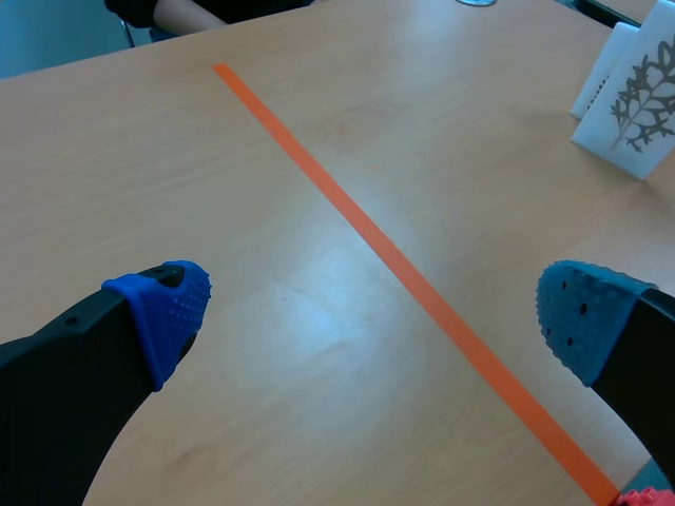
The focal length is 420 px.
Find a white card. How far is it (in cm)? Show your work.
Pixel: (635, 115)
Edges: (623, 23), (623, 169)
Size in pixels = 169 - 23 = 146 px
Real size ≈ 15.1 cm
Distance from the camera = focal length * real size / size in pixels = 420 * 15.1 / 146 = 43.4 cm
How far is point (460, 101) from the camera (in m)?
0.51
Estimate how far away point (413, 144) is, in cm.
45.5
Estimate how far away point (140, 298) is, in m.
0.09
